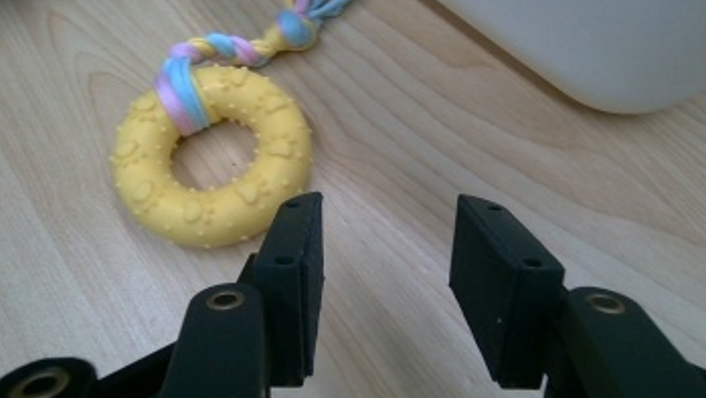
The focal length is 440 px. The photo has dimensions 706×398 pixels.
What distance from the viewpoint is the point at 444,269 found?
5.81 inches

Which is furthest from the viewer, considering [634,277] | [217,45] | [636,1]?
[217,45]

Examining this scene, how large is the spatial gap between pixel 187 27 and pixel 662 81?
0.19 m

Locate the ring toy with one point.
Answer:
(211, 168)

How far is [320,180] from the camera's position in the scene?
16.3 centimetres

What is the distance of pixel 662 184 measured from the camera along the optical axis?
0.16 meters

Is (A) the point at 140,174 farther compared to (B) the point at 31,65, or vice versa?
(B) the point at 31,65

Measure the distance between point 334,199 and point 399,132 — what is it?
0.04 metres

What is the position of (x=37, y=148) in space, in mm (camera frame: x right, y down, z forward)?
(-124, -20, 173)

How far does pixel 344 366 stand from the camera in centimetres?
13.5

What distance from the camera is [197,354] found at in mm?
58

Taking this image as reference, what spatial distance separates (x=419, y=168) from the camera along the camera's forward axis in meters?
0.16

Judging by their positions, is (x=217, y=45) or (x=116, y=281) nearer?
(x=116, y=281)

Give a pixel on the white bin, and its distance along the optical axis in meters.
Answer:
[613,23], 0.132 meters

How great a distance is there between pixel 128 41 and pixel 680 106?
0.758ft

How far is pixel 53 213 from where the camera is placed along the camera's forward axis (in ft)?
0.53

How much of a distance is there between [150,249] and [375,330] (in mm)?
83

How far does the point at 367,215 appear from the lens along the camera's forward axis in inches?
6.17

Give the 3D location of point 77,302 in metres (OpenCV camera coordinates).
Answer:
(-0.093, 0.035, 0.146)
